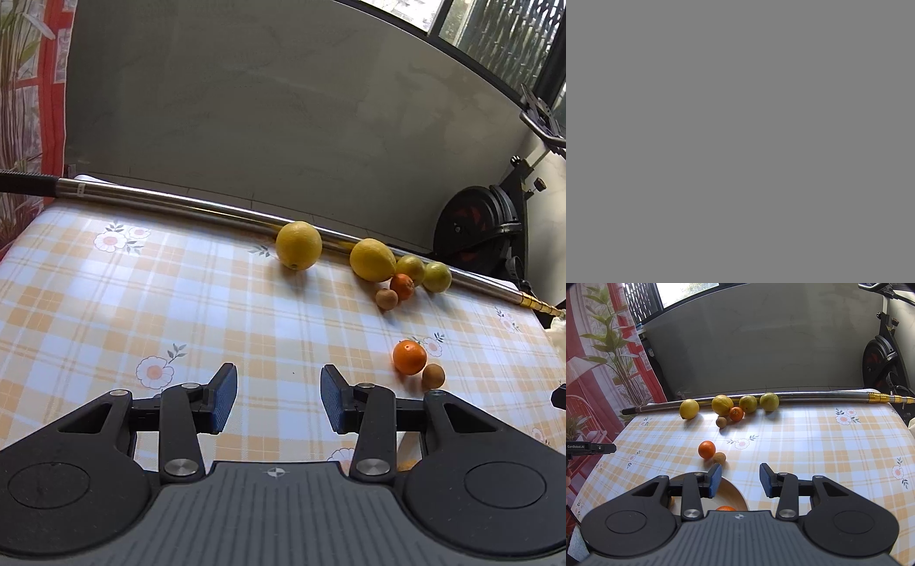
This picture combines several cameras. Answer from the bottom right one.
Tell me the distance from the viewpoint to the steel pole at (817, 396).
37.9 cm
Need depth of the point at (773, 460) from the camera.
28.8 cm
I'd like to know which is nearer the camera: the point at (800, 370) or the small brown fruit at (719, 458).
the small brown fruit at (719, 458)
